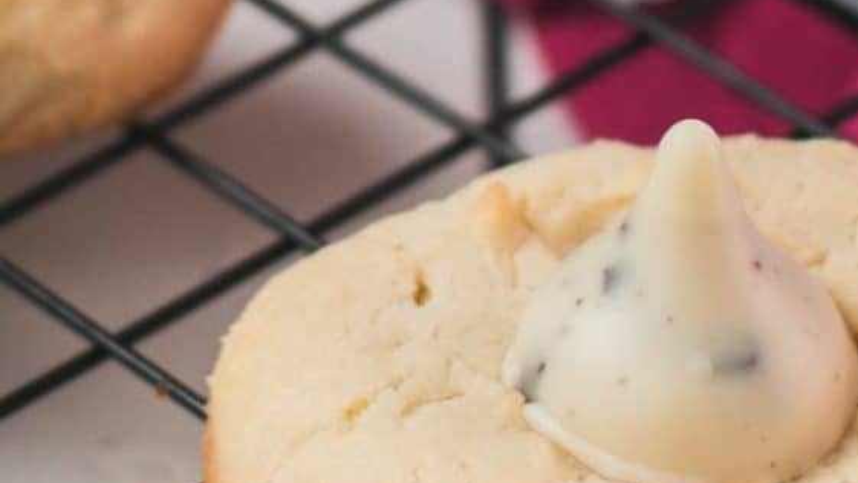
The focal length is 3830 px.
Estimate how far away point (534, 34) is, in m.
0.315
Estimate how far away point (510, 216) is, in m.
0.256
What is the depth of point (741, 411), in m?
0.238
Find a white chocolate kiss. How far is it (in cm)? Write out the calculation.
Pixel: (687, 343)
Edge pixels: (601, 233), (793, 479)
Apparent size = sqrt((793 - 601)^2 + (479 - 233)^2) = 312 px
Actual size: about 1.9 cm
Depth = focal length * actual size / apparent size = 3830 * 1.9 / 312 = 23.3 cm
